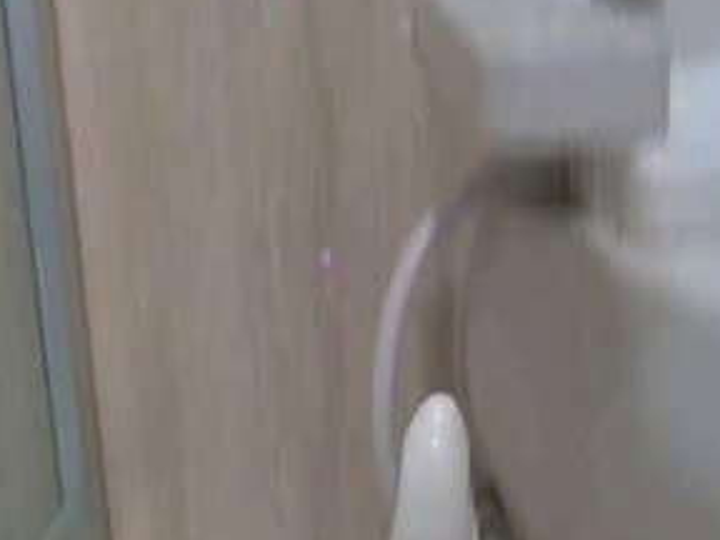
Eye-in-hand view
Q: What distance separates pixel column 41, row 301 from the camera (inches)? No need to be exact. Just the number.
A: 25
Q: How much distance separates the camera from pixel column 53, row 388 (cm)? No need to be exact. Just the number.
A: 64
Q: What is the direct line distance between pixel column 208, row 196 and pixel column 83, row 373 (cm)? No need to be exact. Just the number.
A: 14
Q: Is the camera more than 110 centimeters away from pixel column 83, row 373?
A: no
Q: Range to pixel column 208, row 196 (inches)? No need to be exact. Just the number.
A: 25
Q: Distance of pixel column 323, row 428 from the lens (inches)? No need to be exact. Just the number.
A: 26
